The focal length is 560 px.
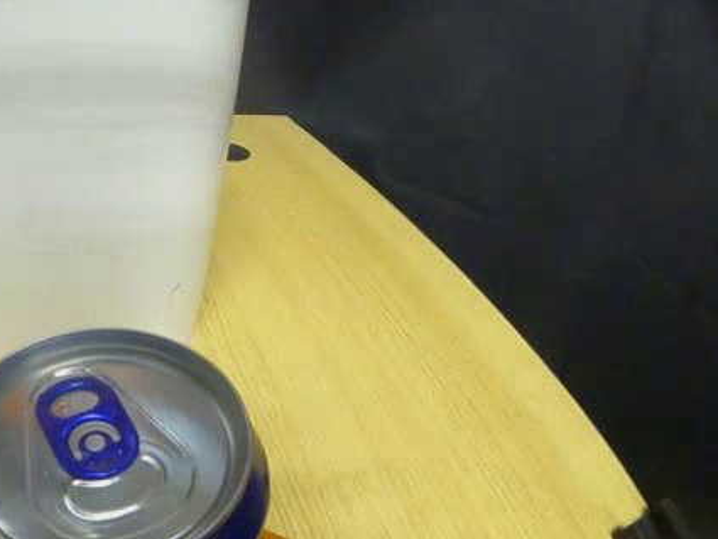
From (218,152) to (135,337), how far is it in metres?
0.148

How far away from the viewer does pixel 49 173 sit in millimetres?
189

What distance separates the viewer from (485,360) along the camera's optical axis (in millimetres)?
364

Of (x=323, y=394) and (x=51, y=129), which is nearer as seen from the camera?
(x=51, y=129)

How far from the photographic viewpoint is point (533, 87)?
656 mm

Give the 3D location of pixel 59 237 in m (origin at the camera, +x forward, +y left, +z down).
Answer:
(0.210, 0.129, -0.018)

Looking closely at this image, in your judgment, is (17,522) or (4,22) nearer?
(17,522)

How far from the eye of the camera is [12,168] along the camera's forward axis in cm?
18.1

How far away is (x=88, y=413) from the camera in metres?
0.082

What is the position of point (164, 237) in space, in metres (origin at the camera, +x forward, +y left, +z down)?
(0.234, 0.088, -0.017)

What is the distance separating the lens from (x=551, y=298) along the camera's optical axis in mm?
827

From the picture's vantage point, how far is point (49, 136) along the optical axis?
180 millimetres

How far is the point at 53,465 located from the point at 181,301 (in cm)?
19.3

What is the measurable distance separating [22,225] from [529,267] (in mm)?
736

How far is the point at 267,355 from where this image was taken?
0.305m

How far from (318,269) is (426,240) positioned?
129 mm

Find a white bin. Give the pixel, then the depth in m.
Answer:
[41,163], 0.185 m

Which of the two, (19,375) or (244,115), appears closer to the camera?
(19,375)
